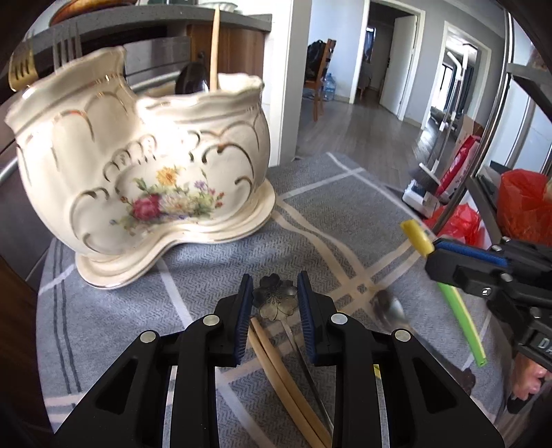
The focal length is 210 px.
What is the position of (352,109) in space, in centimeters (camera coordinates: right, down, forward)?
(106.8, -166.7, 250.6)

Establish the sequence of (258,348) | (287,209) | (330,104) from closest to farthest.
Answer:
1. (258,348)
2. (287,209)
3. (330,104)

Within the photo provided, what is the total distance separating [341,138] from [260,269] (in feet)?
5.740

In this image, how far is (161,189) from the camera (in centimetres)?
10.2

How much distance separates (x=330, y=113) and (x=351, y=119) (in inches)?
9.77

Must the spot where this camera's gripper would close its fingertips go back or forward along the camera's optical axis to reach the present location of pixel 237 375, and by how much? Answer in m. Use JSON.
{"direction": "back", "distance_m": 0.027}

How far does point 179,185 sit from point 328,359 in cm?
10.8

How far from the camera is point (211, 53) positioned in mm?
116

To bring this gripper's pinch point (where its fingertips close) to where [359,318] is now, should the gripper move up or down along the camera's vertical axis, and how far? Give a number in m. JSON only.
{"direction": "down", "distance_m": 0.029}

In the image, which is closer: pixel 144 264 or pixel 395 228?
pixel 144 264

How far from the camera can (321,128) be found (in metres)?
1.731

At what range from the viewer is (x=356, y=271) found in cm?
15.7

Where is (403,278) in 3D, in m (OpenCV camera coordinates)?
(0.108, 0.043, 0.154)

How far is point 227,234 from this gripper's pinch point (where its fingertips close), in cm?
4.9

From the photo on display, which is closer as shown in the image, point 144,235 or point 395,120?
point 144,235

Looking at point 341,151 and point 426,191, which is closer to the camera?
point 426,191

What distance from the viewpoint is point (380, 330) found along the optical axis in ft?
0.413

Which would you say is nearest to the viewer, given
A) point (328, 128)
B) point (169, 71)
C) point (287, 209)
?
point (287, 209)

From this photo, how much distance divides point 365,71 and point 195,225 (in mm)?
4899

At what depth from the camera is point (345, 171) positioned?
26.0 cm

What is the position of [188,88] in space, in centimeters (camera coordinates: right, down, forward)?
(-6.1, -9.8, 11.6)

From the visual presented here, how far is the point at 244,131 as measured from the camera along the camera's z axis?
10.5 cm

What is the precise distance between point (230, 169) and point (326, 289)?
0.346ft

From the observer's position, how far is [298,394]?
0.316ft

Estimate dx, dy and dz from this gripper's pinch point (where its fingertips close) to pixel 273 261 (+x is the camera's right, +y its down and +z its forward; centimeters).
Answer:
(-0.2, -0.9, 2.8)

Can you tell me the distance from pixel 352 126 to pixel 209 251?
2.199m

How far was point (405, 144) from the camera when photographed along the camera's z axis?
1804 millimetres
